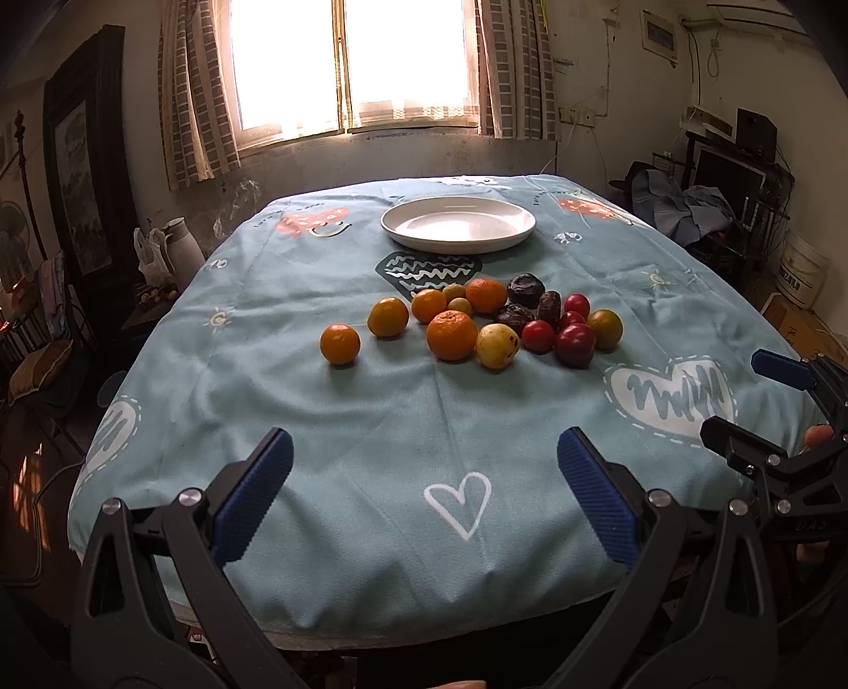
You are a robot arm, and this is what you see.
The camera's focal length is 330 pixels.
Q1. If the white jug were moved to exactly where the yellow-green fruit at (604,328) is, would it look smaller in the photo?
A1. no

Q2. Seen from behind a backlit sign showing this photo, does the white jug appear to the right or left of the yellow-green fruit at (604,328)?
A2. right

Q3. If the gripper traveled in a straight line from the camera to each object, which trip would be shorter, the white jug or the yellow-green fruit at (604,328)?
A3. the yellow-green fruit

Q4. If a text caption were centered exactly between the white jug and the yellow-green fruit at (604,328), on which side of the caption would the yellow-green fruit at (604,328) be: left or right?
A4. right

